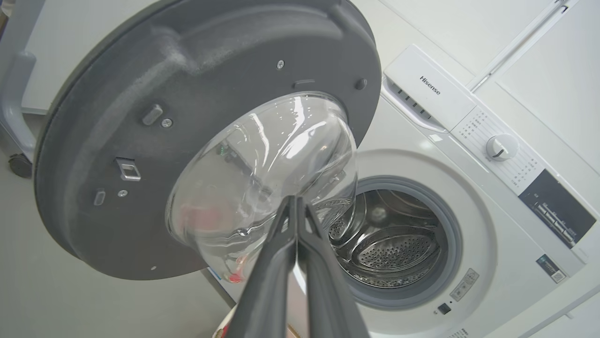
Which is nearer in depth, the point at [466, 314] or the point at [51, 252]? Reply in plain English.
It's the point at [51, 252].
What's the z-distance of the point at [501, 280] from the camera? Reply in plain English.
Its depth is about 483 millimeters.
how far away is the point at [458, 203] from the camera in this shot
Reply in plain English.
About 506 millimeters.
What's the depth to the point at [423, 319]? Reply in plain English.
It's about 526 millimeters away.
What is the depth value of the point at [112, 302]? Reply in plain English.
Roughly 462 millimeters.
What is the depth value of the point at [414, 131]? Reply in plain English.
It's roughly 517 millimeters from the lens.
